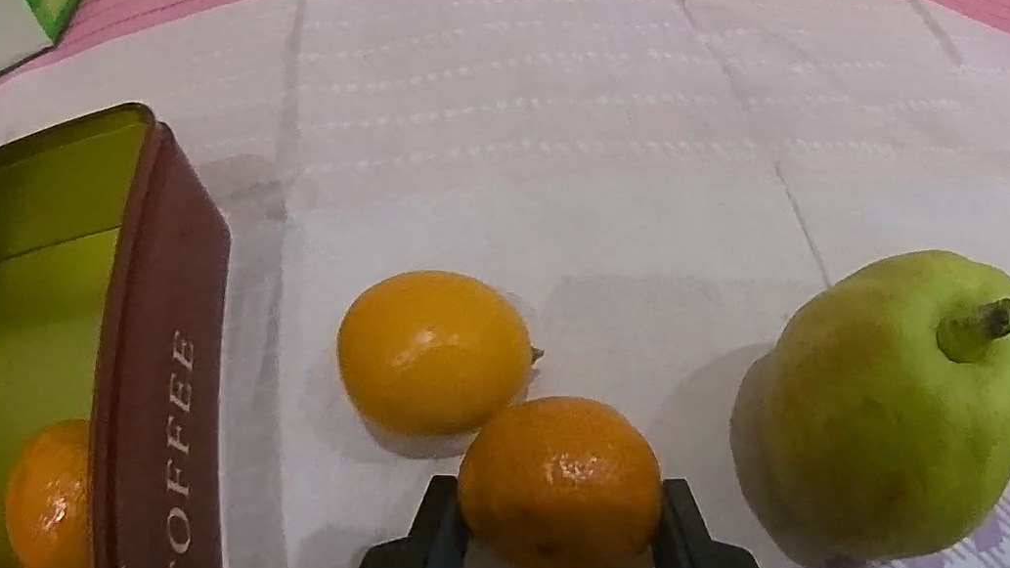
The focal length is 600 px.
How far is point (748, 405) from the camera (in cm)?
14.2
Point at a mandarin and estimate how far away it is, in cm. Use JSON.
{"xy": [559, 490], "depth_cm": 9.8}
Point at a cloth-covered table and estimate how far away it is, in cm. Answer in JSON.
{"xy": [554, 116], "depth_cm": 17.7}
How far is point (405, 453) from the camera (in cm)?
13.2
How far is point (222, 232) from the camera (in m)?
0.149
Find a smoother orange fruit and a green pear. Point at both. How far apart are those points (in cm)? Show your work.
Smoother orange fruit: at (434, 353), depth ≈ 11.0 cm
Green pear: at (887, 405), depth ≈ 9.0 cm
Gap across the image ≈ 7.8 cm
Depth gap = 11.0 − 9.0 = 2.0 cm
Distance = √(gap across the image² + depth gap²) = √(7.8² + 2.0²) = 8.1 cm
